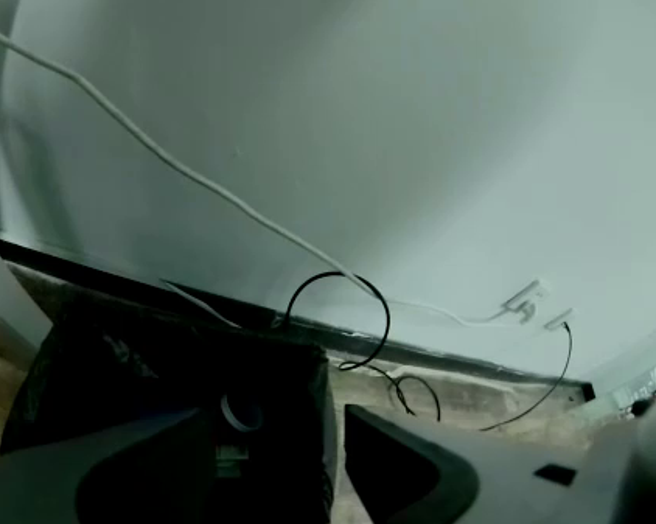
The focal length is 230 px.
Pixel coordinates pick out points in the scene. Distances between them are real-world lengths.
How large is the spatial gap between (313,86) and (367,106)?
5.6cm

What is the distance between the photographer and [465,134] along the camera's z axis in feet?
0.785

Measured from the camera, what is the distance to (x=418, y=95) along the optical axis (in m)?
0.213

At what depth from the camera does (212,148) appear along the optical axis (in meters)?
0.231

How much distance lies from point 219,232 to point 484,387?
1053 mm

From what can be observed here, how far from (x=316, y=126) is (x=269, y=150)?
55 millimetres

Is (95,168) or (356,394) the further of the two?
(356,394)

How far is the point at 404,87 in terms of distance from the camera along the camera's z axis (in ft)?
0.680

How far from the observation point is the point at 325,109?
0.219 m

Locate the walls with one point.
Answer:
(408, 84)

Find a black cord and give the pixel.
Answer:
(331, 274)

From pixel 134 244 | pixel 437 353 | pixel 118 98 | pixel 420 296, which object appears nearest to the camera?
pixel 118 98

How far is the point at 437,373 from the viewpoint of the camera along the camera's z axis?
693 millimetres

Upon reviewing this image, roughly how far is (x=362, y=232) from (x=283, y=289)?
6.92 inches

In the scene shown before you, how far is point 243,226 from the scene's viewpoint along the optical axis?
31.4 centimetres

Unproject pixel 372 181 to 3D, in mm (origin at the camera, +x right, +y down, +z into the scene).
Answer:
(53, -95, 278)

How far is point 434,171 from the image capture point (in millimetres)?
272

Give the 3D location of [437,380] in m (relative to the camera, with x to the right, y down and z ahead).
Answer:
(0.369, 0.370, 0.695)

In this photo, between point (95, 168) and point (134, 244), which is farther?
point (134, 244)
